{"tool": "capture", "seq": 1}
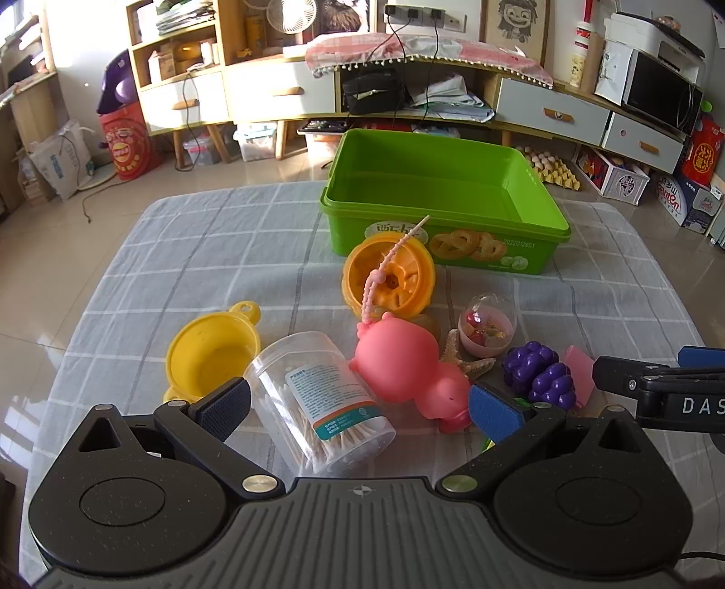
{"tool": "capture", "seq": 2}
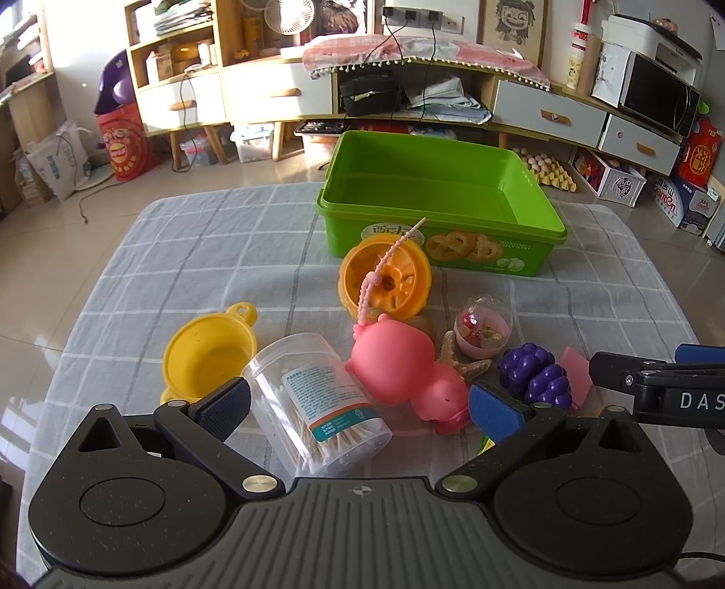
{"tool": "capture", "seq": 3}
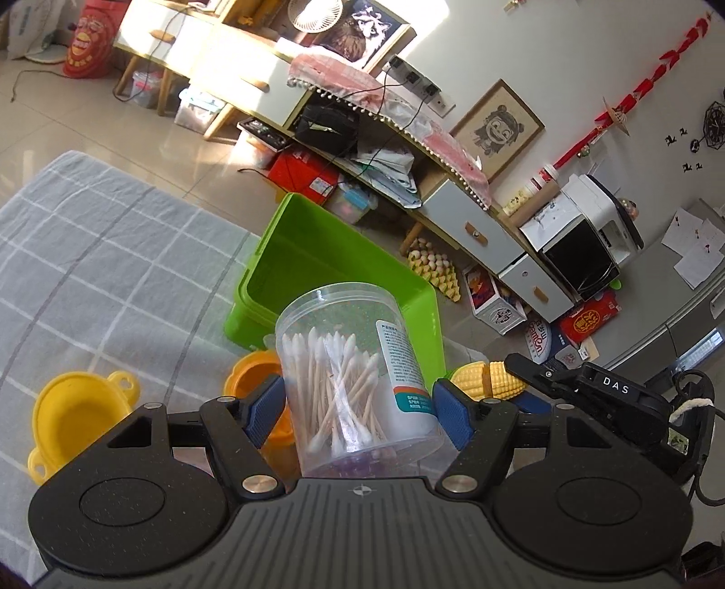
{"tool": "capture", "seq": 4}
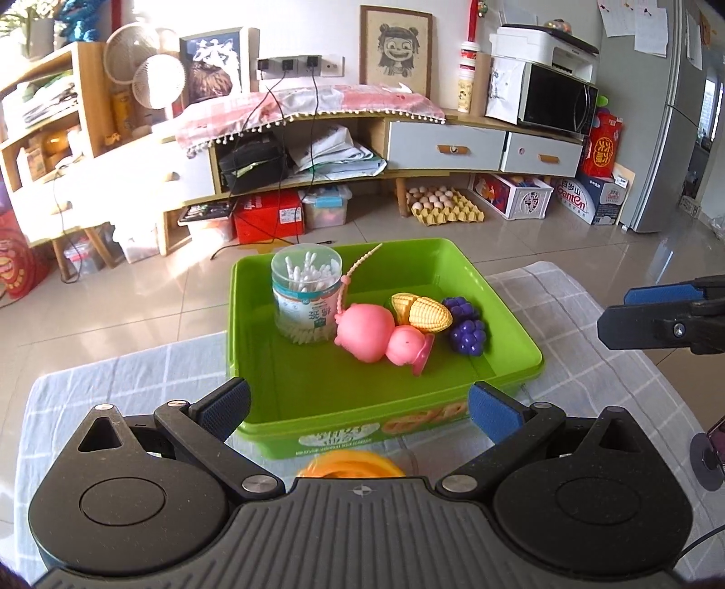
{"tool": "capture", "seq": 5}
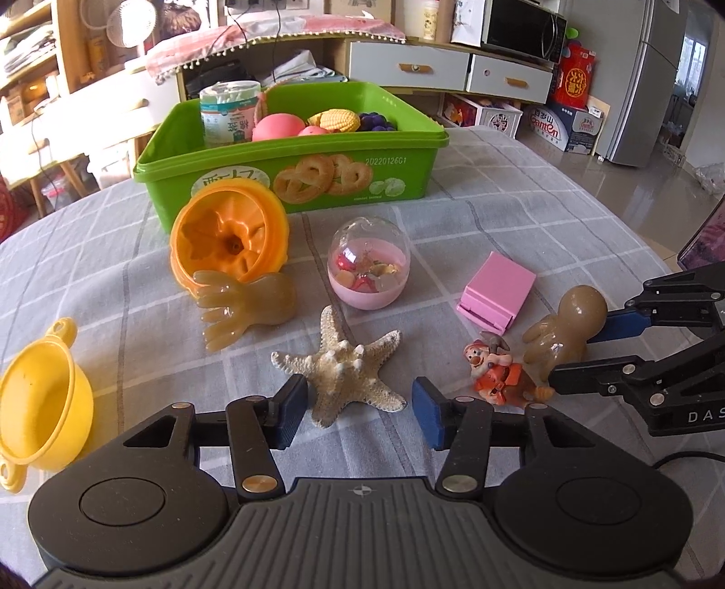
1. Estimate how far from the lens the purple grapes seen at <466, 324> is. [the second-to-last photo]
roughly 32.1 cm
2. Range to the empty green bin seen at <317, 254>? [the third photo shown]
roughly 46.1 cm
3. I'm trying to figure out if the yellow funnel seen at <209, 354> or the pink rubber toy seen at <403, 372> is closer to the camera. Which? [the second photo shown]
the pink rubber toy
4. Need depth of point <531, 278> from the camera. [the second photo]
roughly 34.3 cm
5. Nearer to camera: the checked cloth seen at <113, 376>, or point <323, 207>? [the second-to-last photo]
the checked cloth seen at <113, 376>
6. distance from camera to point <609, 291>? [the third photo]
roughly 141.6 cm
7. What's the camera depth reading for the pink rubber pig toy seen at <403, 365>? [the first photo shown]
roughly 20.3 cm
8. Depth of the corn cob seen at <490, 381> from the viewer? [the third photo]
roughly 25.8 cm
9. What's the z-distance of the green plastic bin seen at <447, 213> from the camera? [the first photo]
roughly 29.1 cm
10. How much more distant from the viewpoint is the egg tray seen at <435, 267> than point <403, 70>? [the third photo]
roughly 40.5 cm
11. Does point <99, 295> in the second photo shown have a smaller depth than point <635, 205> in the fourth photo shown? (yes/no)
yes
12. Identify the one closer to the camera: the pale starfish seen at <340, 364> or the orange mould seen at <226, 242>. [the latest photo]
the pale starfish
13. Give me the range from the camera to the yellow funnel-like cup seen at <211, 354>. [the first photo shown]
roughly 26.7 cm
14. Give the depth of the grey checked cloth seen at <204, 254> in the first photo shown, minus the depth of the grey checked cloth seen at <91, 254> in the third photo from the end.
10.8 cm
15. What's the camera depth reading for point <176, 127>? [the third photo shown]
roughly 96.1 cm
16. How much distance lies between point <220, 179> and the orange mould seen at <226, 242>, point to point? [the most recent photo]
roughly 5.1 cm
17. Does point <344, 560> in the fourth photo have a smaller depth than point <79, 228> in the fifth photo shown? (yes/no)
yes
